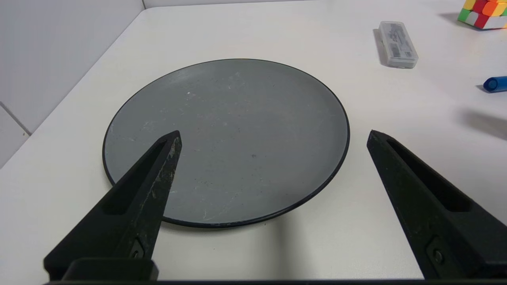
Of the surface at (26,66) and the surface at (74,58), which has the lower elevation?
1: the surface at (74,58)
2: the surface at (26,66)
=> 1
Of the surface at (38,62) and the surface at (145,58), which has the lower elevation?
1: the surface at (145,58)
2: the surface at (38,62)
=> 1
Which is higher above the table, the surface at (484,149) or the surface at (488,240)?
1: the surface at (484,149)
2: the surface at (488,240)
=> 2
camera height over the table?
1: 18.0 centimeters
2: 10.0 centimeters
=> 1
